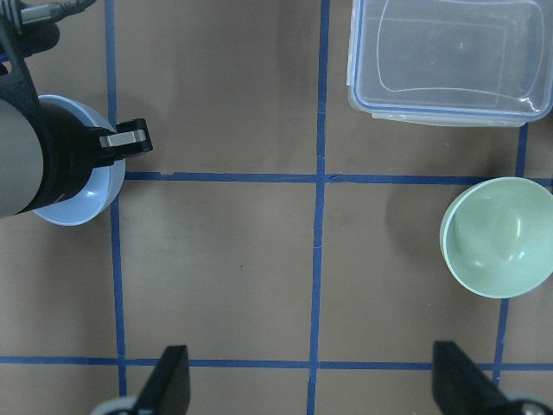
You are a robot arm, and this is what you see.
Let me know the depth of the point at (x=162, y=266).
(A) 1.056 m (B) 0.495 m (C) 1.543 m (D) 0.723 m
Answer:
B
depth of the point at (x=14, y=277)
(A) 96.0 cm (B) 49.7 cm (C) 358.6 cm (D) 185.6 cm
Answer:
B
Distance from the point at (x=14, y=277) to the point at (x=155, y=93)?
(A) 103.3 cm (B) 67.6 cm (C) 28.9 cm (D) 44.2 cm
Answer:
C
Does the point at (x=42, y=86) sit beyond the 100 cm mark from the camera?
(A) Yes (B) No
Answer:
B
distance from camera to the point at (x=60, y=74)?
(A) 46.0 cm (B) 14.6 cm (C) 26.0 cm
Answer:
A
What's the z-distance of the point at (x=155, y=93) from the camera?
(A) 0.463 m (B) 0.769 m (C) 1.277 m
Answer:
A
